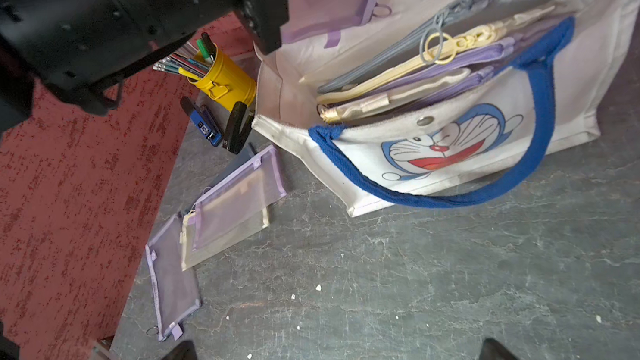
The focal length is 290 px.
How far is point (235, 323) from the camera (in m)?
0.503
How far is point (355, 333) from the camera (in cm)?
39.9
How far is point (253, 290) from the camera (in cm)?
50.5
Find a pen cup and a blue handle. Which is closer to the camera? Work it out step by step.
Pen cup: pixel (227, 84), depth ≈ 62.0 cm
Blue handle: pixel (534, 61), depth ≈ 18.3 cm
Depths: 18.3 < 62.0
Closer to the camera: blue handle
